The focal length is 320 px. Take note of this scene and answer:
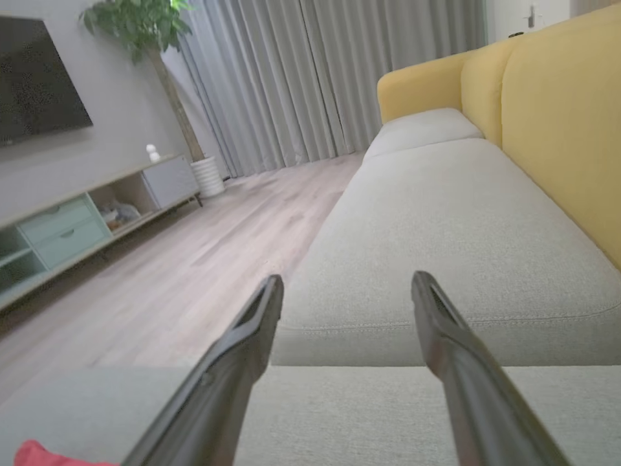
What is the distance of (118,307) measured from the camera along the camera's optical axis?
5.288 feet

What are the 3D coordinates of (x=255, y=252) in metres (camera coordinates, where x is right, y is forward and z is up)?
(-0.288, 1.736, -0.108)

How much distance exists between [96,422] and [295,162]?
3.598 meters

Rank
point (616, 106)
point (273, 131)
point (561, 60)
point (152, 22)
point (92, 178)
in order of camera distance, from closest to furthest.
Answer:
point (616, 106)
point (561, 60)
point (92, 178)
point (152, 22)
point (273, 131)

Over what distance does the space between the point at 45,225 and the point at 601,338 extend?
2.407 m

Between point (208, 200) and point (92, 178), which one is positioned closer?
point (92, 178)

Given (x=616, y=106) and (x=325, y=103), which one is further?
(x=325, y=103)

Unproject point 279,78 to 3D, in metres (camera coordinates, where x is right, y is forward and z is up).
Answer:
(-0.310, 3.494, 1.602)

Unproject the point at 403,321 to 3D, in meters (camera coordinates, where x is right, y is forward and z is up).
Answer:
(0.134, 0.439, -0.128)

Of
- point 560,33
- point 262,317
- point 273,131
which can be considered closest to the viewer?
point 262,317

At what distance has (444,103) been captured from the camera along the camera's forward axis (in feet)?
7.639

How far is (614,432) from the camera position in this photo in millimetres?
200

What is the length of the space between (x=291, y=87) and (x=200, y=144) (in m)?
1.115

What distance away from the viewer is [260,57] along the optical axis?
3.469 meters

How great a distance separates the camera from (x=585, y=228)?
54.6cm

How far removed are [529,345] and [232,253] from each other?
162.3 cm

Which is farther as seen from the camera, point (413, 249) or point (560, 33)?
point (560, 33)

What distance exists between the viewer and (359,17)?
3.058 m

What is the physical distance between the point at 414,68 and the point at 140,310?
2.380 meters

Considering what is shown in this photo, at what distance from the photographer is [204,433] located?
0.060 m

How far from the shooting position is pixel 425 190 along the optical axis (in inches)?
31.53

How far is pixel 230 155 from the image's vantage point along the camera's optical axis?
402.9cm

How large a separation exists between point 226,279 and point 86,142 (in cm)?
182.3
